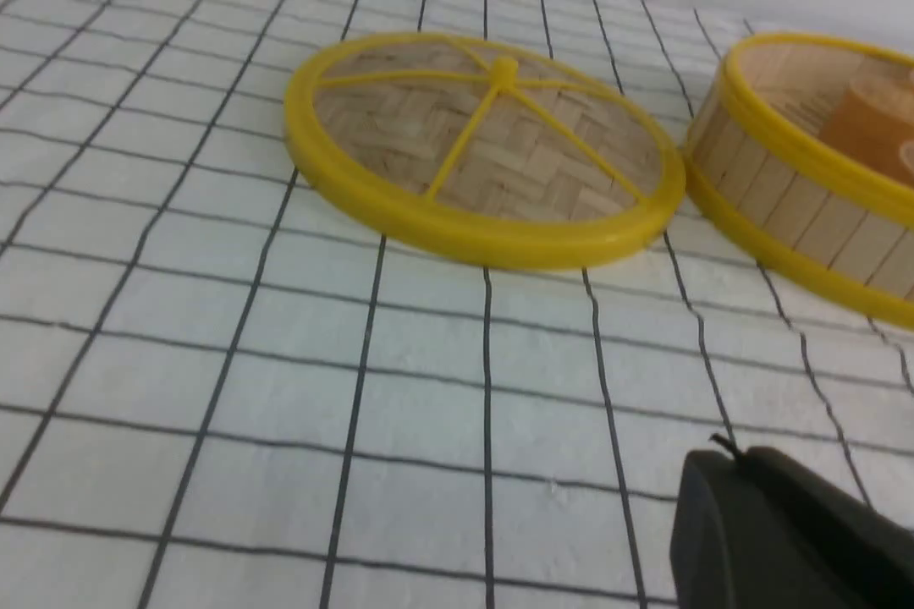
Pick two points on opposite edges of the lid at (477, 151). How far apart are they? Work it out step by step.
True size ≈ 20.9 cm
Edges: (284, 107), (681, 199)
Size in pixels = √((681 - 284)² + (199 - 107)²) = 408 px
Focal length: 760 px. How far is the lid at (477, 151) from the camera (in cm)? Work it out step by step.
Depth = focal length × true size / size in pixels = 760 × 20.9 / 408 = 38.9 cm
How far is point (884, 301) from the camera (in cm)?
36.8
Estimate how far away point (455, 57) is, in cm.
43.3
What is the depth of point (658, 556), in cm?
24.6
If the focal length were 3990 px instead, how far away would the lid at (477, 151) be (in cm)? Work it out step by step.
Depth = focal length × true size / size in pixels = 3990 × 20.9 / 408 = 204.4 cm
